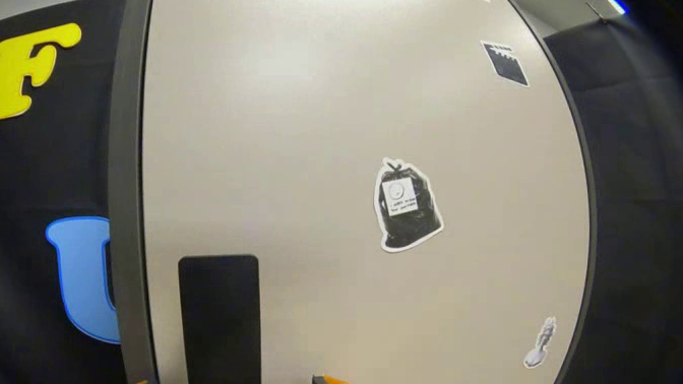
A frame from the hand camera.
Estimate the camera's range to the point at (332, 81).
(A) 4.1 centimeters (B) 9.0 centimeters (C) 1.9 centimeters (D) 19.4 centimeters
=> D
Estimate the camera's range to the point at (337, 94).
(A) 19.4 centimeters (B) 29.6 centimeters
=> A
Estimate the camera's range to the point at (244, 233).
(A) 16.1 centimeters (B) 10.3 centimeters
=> A
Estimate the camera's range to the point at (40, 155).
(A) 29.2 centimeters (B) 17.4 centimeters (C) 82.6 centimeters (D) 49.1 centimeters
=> D
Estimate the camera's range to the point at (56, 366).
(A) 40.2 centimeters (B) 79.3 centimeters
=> A
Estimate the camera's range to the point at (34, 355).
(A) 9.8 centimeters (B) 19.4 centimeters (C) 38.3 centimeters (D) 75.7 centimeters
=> C
